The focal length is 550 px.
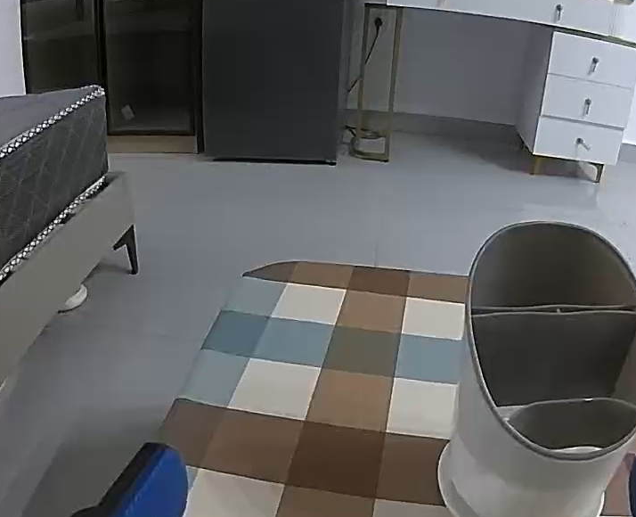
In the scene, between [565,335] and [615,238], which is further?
[615,238]

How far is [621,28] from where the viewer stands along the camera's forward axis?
1.530 metres

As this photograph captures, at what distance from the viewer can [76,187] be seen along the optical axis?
3.248 feet

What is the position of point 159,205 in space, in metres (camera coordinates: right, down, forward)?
(-0.477, -0.161, 1.590)

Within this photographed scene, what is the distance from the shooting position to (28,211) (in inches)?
32.88

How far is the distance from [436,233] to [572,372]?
1.184m

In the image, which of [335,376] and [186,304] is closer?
[335,376]

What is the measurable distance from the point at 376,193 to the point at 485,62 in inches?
35.53

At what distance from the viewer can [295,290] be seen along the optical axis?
557 millimetres

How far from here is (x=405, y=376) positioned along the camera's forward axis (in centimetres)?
44.1

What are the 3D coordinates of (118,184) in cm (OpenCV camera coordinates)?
(-42.6, -15.8, 110.5)

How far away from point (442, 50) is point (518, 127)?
449mm

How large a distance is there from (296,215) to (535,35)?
1.188 m

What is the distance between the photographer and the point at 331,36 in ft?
5.414

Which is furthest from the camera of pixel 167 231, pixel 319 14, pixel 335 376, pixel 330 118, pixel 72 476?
pixel 330 118

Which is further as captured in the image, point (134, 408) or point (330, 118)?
point (330, 118)

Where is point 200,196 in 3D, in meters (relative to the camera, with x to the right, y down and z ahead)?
(-0.359, -0.189, 1.644)

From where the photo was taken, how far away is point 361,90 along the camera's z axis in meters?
1.952

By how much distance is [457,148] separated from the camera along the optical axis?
2091mm

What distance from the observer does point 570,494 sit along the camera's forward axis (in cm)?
24.9

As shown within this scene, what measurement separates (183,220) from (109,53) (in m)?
0.855

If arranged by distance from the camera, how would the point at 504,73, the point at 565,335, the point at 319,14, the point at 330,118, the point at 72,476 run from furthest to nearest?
1. the point at 504,73
2. the point at 330,118
3. the point at 319,14
4. the point at 72,476
5. the point at 565,335

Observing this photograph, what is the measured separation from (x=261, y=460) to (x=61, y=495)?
528 millimetres
